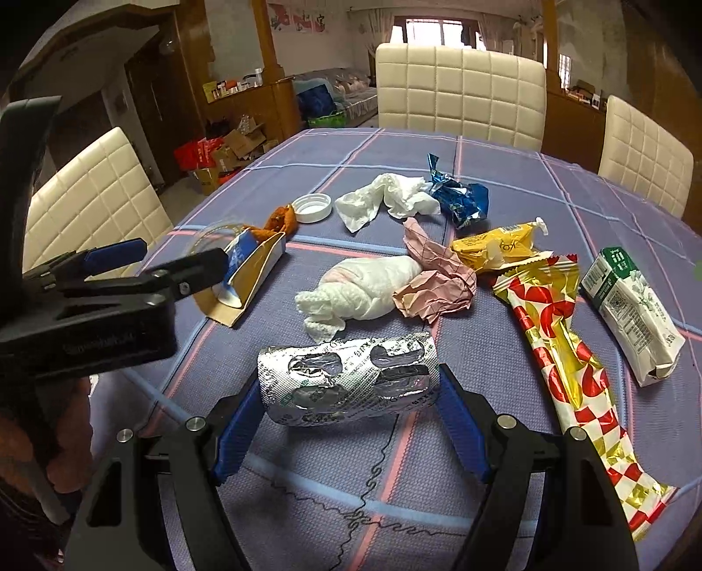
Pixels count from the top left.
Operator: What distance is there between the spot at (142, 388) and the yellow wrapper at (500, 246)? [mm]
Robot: The distance is about 285 millimetres.
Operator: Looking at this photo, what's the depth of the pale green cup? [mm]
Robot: I don't see the pale green cup anywhere in the frame.
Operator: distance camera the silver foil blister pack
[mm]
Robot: Close to 102 millimetres.
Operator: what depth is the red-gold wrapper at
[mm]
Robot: 115 millimetres.
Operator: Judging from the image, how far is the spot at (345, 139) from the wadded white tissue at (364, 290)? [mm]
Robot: Around 380 millimetres, point to point.
